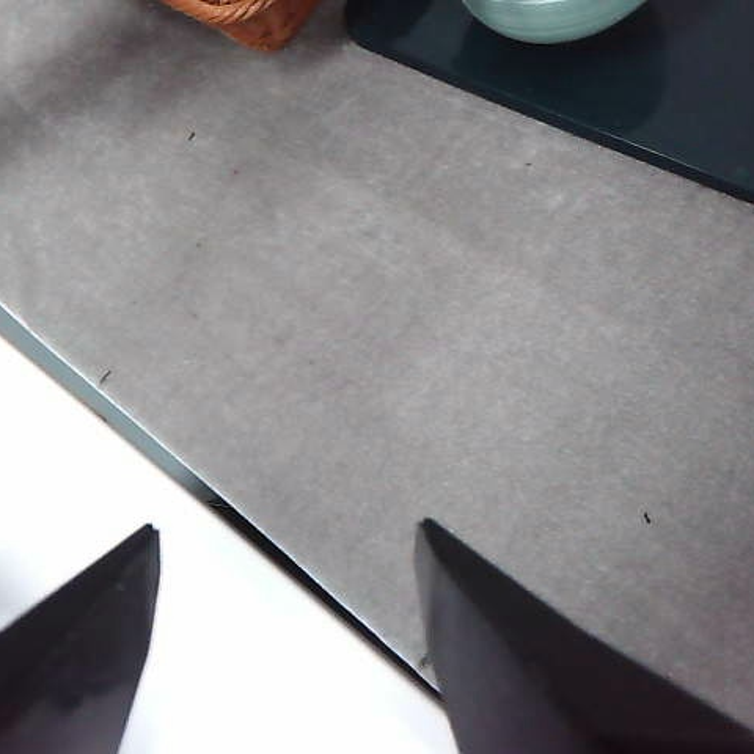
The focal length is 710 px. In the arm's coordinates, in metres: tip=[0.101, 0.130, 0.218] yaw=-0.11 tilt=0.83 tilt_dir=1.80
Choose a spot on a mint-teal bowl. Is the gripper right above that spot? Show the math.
Mint-teal bowl: pixel (560, 24)
Spot straight below the gripper: (446, 622)
Error right in the picture ≈ 0.079 m
Error up in the picture ≈ 0.256 m
Picture right, in the arm's axes = (cos(yaw), sin(yaw)) = (cos(-0.11), sin(-0.11)) = (0.994, -0.110)
Picture up, in the arm's axes = (-sin(yaw), cos(yaw)) = (0.110, 0.994)
Move = error right × picture right + error up × picture up = 0.079 × (0.994, -0.110) + 0.256 × (0.110, 0.994) = (0.107, 0.246) m
New position = tip + move = (0.101, 0.130) + (0.107, 0.246) = (0.208, 0.376) m
Length of the move = √(0.107² + 0.246²) = 0.268 m
Lined up (within 0.02 m)? 0.268 ≥ 0.02, so no
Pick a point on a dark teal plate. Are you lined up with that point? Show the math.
Dark teal plate: pixel (671, 87)
Spot straight below the gripper: (446, 622)
Error right in the picture ≈ 0.128 m
Error up in the picture ≈ 0.243 m
Picture right, in the arm's axes = (cos(yaw), sin(yaw)) = (cos(-0.11), sin(-0.11)) = (0.994, -0.110)
Picture up, in the arm's axes = (-sin(yaw), cos(yaw)) = (0.110, 0.994)
Move = error right × picture right + error up × picture up = 0.128 × (0.994, -0.110) + 0.243 × (0.110, 0.994) = (0.154, 0.227) m
New position = tip + move = (0.101, 0.130) + (0.154, 0.227) = (0.255, 0.357) m
Length of the move = √(0.154² + 0.227²) = 0.274 m
Lined up (within 0.02 m)? 0.274 ≥ 0.02, so no
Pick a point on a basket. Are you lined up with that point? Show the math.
Basket: pixel (263, 24)
Spot straight below the gripper: (446, 622)
Error right in the picture ≈ -0.069 m
Error up in the picture ≈ 0.313 m
Picture right, in the arm's axes = (cos(yaw), sin(yaw)) = (cos(-0.11), sin(-0.11)) = (0.994, -0.110)
Picture up, in the arm's axes = (-sin(yaw), cos(yaw)) = (0.110, 0.994)
Move = error right × picture right + error up × picture up = -0.069 × (0.994, -0.110) + 0.313 × (0.110, 0.994) = (-0.034, 0.319) m
New position = tip + move = (0.101, 0.130) + (-0.034, 0.319) = (0.067, 0.449) m
Length of the move = √((-0.034)² + 0.319²) = 0.321 m
Lined up (within 0.02 m)? 0.321 ≥ 0.02, so no
